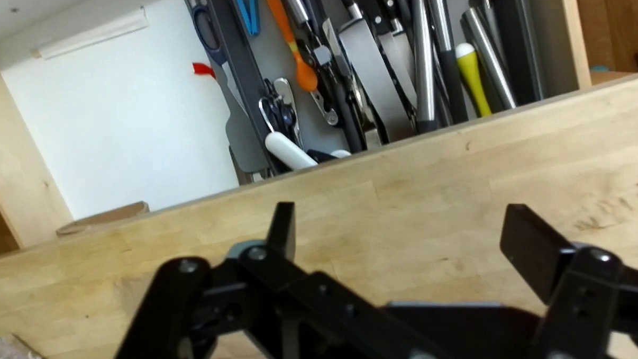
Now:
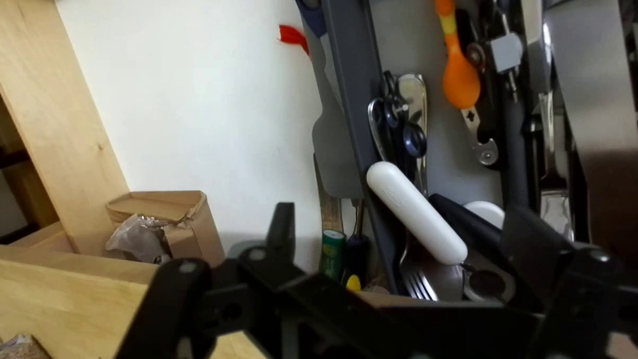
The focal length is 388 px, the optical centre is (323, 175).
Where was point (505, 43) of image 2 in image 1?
[321, 50]
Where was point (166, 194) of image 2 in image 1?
[112, 210]
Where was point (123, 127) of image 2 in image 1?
[67, 163]
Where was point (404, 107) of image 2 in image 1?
[280, 97]
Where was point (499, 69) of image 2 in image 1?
[321, 64]
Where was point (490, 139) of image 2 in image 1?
[331, 109]
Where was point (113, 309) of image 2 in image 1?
[103, 256]
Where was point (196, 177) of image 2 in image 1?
[136, 190]
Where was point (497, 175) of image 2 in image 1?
[341, 131]
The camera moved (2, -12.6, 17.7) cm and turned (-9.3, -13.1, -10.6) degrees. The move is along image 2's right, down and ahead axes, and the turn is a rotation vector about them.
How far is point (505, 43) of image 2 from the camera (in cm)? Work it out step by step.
Same point in image 1: (321, 50)
Lens distortion: small
Corrected for the turn = (321, 50) rotated by (9.3, 13.1, 10.6) degrees = (446, -19)
Shift in y = -19 - 43 = -62 px
Pixels from centre = -19 - 175 = -194 px
Depth = (focal length · move down - pixels from centre · move ahead) / shift = (388 · (-12.6) - (-194) · 17.7) / (-62) = (-4888.8 - (-3433.8)) / (-62) = -1455 / (-62) = 23.5 cm
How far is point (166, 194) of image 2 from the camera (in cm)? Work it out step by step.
Same point in image 1: (112, 210)
Lens distortion: small
Corrected for the turn = (112, 210) rotated by (9.3, 13.1, 10.6) degrees = (218, 118)
Shift in y = 118 - 194 = -76 px
Pixels from centre = 118 - 175 = -57 px
Depth = (focal length · move down - pixels from centre · move ahead) / shift = (388 · (-12.6) - (-57) · 17.7) / (-76) = (-4888.8 - (-1008.9)) / (-76) = -3879.9 / (-76) = 51.1 cm
